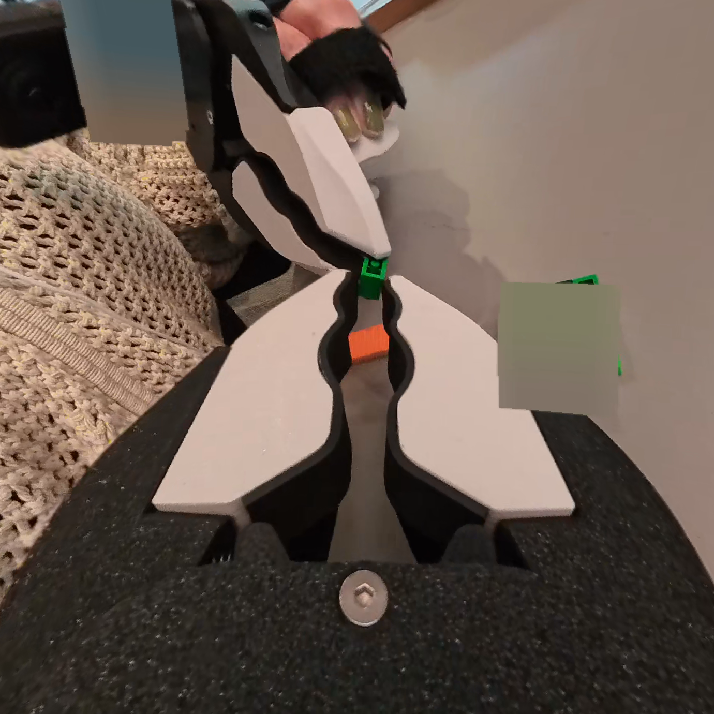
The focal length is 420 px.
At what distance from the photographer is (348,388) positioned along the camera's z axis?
20.2 cm

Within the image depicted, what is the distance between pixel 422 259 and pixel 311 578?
0.601 ft

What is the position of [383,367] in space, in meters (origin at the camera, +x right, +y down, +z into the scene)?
(0.013, 0.003, 0.197)

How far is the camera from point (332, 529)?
17.4 cm

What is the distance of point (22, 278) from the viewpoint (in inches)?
7.27

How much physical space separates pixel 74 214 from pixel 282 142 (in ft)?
0.480

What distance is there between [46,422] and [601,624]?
0.684 ft

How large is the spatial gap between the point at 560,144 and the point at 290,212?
0.477 feet

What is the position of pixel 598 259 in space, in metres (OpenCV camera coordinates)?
(0.099, -0.041, 0.163)

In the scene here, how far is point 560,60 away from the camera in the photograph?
229 millimetres

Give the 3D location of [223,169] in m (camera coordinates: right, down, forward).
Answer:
(-0.064, -0.091, 0.192)

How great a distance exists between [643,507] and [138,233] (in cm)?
28.7

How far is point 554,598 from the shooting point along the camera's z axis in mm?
53

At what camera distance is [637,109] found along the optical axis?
18.4 cm

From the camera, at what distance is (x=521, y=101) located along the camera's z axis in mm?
230

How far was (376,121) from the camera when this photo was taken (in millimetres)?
155

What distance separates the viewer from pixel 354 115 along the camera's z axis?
15.1 cm

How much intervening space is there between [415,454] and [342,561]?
0.365 ft
